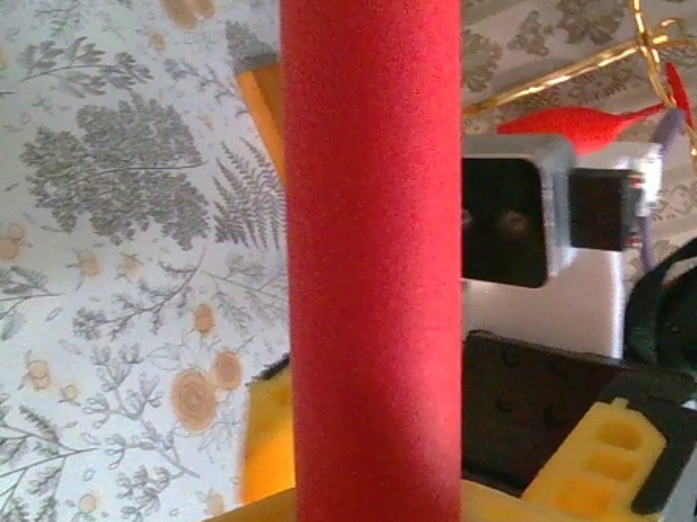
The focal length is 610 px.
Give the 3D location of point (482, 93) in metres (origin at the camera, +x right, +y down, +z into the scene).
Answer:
(0.149, -0.185, 0.680)

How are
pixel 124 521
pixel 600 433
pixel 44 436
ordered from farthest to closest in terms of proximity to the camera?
pixel 124 521 > pixel 44 436 > pixel 600 433

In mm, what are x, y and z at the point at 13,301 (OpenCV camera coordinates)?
(-159, 20, 293)

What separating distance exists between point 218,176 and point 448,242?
17.20 inches

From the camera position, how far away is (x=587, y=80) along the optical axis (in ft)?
2.044

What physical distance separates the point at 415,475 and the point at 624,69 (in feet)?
2.139

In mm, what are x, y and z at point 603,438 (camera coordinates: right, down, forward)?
(60, 42, 140)

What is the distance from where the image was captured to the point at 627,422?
0.459ft

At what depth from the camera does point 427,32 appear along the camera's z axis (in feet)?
0.171

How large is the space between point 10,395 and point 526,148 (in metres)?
0.248

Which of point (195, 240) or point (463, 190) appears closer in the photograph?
point (463, 190)

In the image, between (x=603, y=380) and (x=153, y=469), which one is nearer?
(x=603, y=380)

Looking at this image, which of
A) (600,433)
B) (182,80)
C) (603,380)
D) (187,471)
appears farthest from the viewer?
(182,80)

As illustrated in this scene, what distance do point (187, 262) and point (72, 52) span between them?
0.143m

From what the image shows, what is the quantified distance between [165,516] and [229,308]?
151 millimetres

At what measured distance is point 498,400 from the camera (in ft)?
0.613

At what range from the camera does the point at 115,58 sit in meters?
0.407

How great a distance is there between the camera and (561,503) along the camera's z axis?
122mm

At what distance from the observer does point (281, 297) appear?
50.7 centimetres

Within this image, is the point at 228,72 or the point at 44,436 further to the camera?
the point at 228,72

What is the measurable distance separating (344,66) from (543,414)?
0.500 ft

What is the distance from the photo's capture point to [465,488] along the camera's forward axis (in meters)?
0.085

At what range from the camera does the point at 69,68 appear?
0.368 meters
